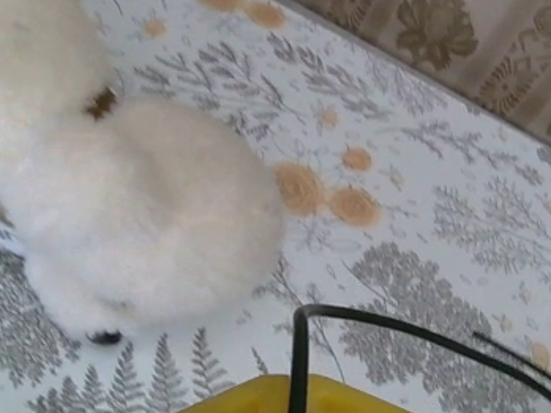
[request] Work out how far the spot at pixel [256, 216] is from the camera's viewpoint. Give it in centimeters.
[reply] 26.8
[request] What's the depth to the spot at pixel [81, 224] (centimeters)?
[reply] 22.8
[request] Would the spot at pixel [220, 24] be more than 26 cm from the camera in this shot?
[reply] Yes.
